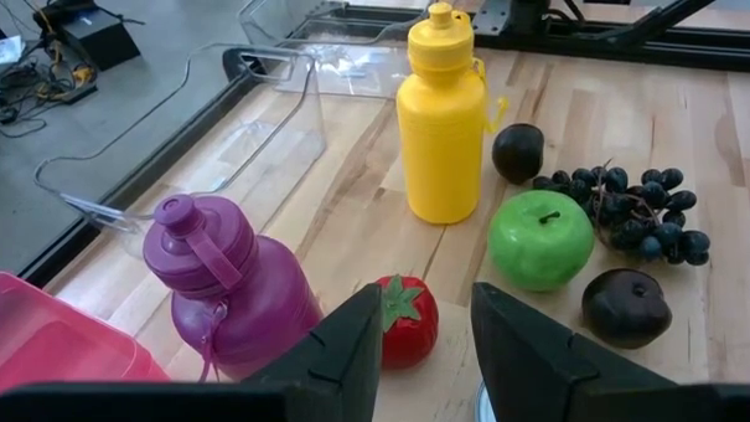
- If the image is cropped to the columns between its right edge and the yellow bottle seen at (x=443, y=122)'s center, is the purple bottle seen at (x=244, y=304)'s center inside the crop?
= no
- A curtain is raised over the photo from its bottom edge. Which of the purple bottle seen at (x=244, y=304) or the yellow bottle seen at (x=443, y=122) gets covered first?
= the purple bottle
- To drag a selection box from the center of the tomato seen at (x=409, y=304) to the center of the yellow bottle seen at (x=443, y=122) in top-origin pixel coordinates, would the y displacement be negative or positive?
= negative
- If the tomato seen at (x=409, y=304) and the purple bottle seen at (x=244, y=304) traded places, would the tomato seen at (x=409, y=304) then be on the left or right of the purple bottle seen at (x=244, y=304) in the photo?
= left
